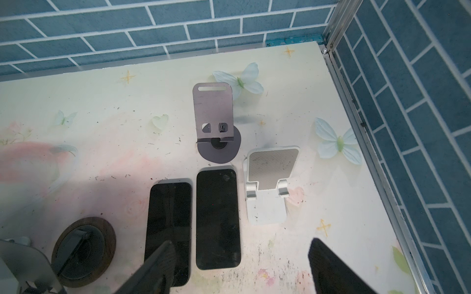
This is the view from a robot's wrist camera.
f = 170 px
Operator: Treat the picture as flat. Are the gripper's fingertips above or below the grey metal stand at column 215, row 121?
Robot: Below
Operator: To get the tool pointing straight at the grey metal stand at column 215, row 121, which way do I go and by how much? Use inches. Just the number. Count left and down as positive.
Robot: 1.5, -0.4
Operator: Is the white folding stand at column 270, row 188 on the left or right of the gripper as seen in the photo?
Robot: right
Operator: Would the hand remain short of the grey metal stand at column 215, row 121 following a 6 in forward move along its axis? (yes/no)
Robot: Yes
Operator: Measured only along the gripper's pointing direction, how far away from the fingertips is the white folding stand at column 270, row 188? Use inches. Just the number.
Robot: 6.0
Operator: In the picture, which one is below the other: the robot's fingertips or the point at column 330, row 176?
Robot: The robot's fingertips
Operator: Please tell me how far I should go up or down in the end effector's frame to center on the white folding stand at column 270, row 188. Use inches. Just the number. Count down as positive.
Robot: 3.1
